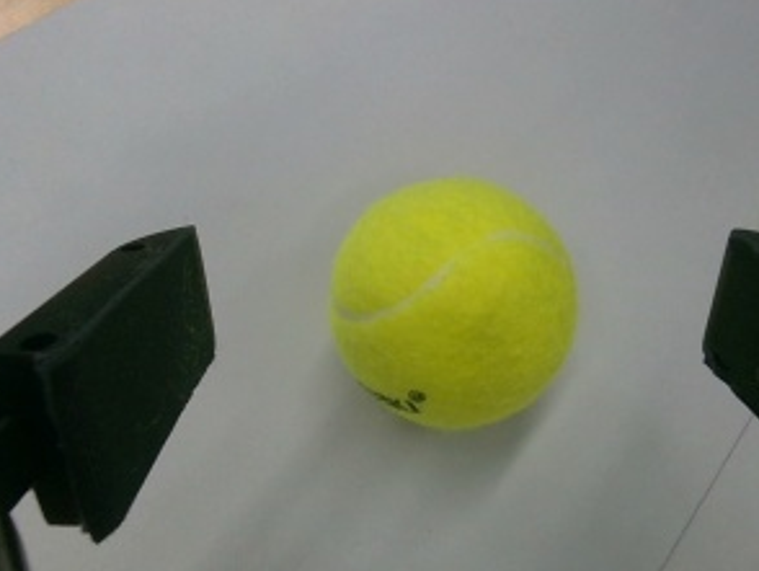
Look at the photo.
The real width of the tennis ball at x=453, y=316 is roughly 5.9 centimeters.
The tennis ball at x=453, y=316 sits 12.1 centimeters from the camera.
